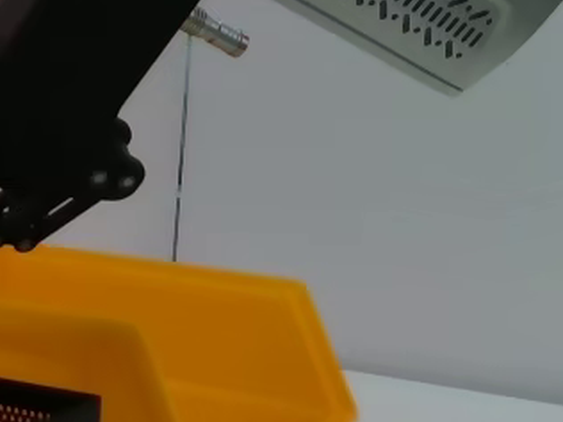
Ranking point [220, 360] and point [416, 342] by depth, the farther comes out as point [416, 342].
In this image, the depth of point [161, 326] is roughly 56.6 centimetres.
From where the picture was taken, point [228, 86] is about 89.9 centimetres away.
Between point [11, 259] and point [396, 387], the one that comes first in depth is point [11, 259].
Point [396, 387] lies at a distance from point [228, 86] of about 28.0 centimetres.
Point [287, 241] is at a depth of 89.2 centimetres.
